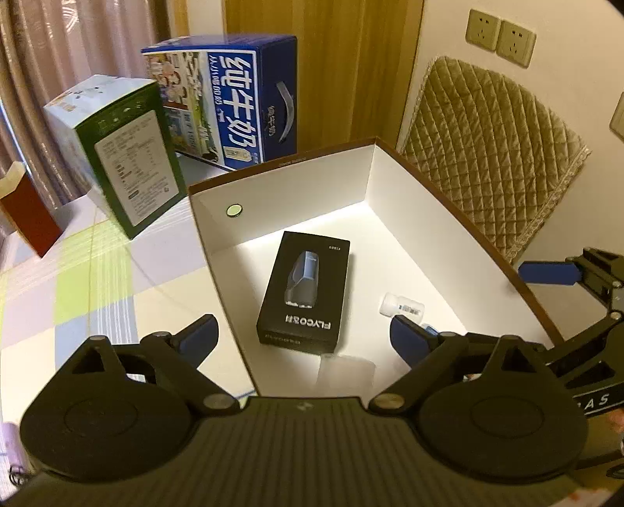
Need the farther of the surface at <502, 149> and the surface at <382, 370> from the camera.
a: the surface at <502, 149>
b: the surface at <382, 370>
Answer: a
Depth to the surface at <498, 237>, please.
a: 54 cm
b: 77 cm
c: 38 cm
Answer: a
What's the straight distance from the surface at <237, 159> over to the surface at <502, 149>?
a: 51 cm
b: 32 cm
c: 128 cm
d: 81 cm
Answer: a
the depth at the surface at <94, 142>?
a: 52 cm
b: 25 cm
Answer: b
